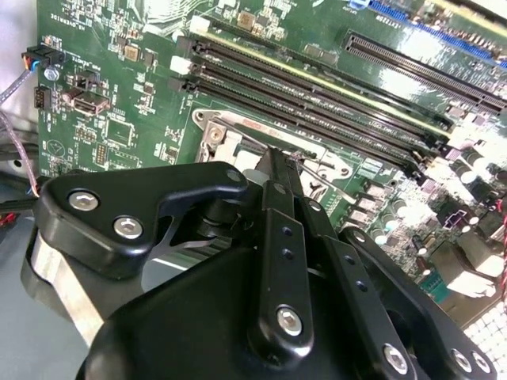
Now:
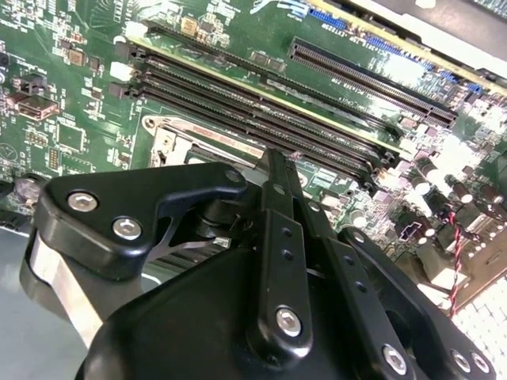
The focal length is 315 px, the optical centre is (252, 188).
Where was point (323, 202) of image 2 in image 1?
[368, 192]
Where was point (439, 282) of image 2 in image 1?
[484, 269]
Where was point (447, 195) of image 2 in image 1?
[490, 183]
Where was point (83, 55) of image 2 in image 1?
[138, 51]
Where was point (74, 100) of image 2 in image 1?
[125, 96]
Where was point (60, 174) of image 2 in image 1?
[106, 169]
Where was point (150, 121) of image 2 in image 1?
[200, 115]
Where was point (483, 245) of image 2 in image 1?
out of view
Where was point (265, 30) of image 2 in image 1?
[320, 23]
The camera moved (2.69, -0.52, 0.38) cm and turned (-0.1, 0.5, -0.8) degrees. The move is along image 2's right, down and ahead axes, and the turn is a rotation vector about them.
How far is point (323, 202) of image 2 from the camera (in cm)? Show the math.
Same point in image 1: (368, 192)
Lens distortion: small
With the camera's turn undone = (368, 192) rotated by (0.1, -0.5, 0.8) degrees = (365, 193)
Disparity in x = 365 − 323 = 42 px
Pixels from centre = 365 − 252 = 113 px
Depth = (focal length × move right − pixels from centre × move ahead) / disparity = (315 × 2.69 − 113 × 0.38) / 42 = (847.35 − 42.94) / 42 = 804.41 / 42 = 19.2 cm
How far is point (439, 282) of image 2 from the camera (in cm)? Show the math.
Same point in image 1: (484, 269)
Lens distortion: small
With the camera's turn undone = (484, 269) rotated by (0.1, -0.5, 0.8) degrees = (479, 271)
Disparity in x = 479 − 439 = 40 px
Pixels from centre = 479 − 252 = 227 px
Depth = (focal length × move right − pixels from centre × move ahead) / disparity = (315 × 2.69 − 227 × 0.38) / 40 = (847.35 − 86.26) / 40 = 761.09 / 40 = 19.0 cm
